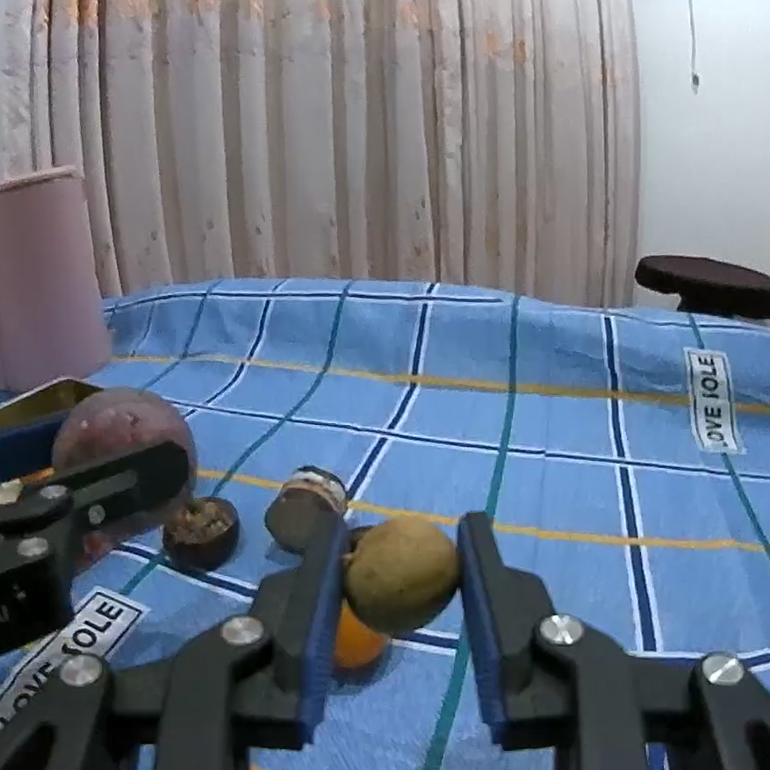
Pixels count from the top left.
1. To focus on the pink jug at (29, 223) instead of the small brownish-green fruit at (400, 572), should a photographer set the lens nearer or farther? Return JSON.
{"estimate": "farther"}
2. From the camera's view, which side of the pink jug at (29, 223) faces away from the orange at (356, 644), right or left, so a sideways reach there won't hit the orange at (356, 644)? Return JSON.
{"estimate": "left"}
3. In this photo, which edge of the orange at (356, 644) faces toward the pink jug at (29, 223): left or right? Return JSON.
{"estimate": "left"}
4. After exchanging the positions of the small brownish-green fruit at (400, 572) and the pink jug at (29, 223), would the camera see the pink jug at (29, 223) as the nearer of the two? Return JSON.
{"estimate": "yes"}
